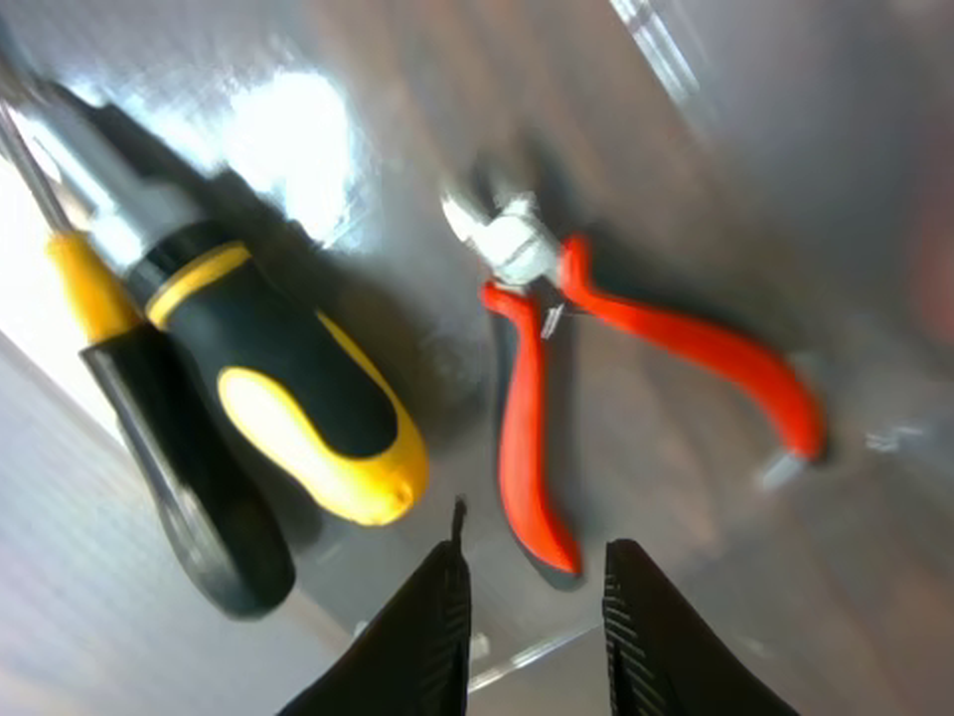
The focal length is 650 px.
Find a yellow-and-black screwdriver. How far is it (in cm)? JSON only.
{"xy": [295, 386], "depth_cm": 13.5}
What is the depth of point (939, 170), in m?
0.145
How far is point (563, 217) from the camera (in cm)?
14.7
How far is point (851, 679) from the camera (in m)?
0.197
